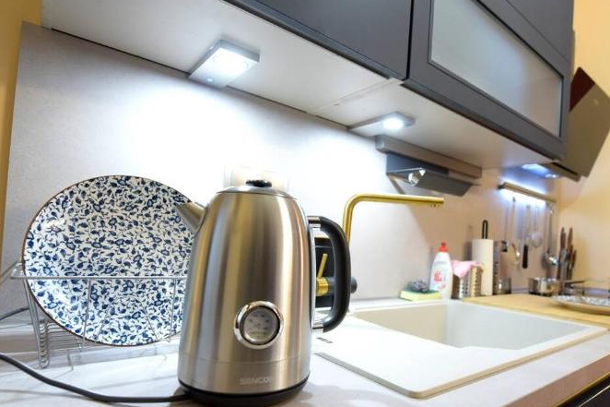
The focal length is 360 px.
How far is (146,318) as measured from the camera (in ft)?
1.93

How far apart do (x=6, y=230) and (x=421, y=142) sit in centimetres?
98

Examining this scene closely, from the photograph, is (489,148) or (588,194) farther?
(588,194)

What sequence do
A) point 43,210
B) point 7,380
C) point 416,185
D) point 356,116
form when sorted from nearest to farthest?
point 7,380 < point 43,210 < point 356,116 < point 416,185

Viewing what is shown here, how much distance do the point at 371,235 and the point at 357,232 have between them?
6 centimetres

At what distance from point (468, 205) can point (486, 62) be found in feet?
2.03

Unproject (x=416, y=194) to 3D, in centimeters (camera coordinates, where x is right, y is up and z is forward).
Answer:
(39, 3, 122)

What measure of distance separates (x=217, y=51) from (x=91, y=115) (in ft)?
0.83

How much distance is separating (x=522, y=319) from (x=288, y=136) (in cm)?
84

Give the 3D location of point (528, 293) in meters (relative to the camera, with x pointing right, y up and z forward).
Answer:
(1.06, -0.42, 1.57)

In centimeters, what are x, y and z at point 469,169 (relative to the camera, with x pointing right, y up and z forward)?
(62, 12, 130)

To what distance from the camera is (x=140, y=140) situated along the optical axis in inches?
29.4

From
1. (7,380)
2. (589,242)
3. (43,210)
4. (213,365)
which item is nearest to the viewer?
(213,365)

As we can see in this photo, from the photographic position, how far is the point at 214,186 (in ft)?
2.66

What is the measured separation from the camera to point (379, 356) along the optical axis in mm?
545

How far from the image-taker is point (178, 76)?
0.79m

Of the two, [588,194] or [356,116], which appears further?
[588,194]

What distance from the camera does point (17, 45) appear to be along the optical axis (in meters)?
0.69

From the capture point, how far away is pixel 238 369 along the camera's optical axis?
14.7 inches

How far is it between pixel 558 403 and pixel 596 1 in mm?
2406

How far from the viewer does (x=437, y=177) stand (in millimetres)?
1166

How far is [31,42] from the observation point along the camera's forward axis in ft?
2.23

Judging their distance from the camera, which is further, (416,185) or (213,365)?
(416,185)
